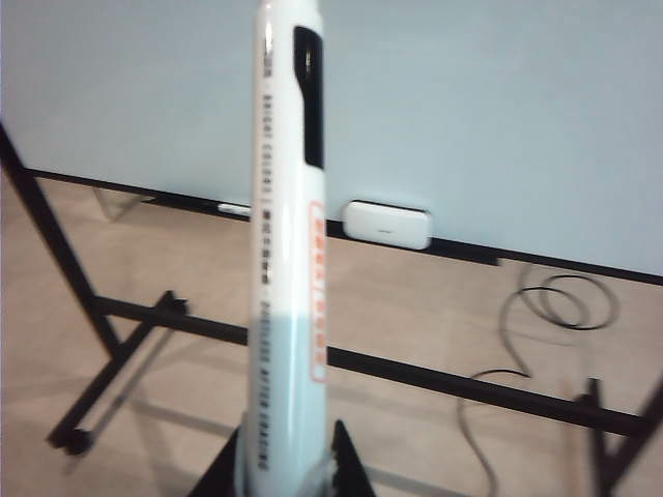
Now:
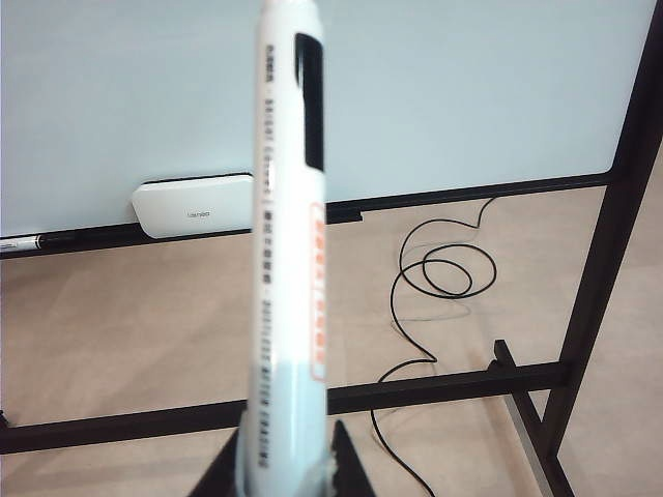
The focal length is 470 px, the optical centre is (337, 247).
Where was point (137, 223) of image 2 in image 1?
[341, 222]
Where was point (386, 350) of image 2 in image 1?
[487, 353]
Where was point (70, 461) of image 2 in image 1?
[225, 352]
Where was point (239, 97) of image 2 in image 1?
[437, 164]
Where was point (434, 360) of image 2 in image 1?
[528, 376]
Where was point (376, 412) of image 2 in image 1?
[462, 400]
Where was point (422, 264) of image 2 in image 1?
[542, 290]
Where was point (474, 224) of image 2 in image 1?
hidden
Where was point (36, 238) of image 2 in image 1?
hidden
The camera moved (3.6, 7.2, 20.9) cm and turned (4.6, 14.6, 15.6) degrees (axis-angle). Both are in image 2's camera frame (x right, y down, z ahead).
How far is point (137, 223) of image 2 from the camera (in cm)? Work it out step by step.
Same point in image 1: (341, 222)
Lens distortion: small
Corrected for the turn = (341, 222) rotated by (-4.6, -14.6, -15.6) degrees = (218, 276)
Parallax in x = 218 − 137 = 81 px
Pixels from centre = 218 − 337 = -119 px
Depth = (focal length × move right − pixels from centre × move ahead) / parallax = (470 × 3.6 − (-119) × 20.9) / 81 = (1692 − (-2487.1)) / 81 = 4179.1 / 81 = 51.6 cm
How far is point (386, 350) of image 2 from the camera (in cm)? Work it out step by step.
Same point in image 1: (487, 353)
Lens distortion: small
Corrected for the turn = (487, 353) rotated by (-4.6, -14.6, -15.6) degrees = (392, 359)
Parallax in y = 359 − 350 = 9 px, too small to triangulate
Estimated depth ≈ 123.2 cm
